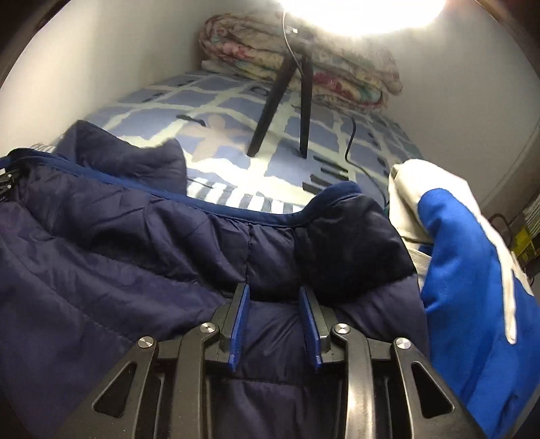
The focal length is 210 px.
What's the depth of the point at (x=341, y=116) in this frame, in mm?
580 mm from the camera.
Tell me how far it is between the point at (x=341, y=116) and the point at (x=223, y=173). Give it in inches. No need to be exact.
The distance is about 21 in.
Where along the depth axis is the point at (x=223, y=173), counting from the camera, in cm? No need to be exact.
The depth is 25 cm.
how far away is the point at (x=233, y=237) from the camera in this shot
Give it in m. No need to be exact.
The depth is 0.13 m.
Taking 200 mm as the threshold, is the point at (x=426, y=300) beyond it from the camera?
no
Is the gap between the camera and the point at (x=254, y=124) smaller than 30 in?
yes
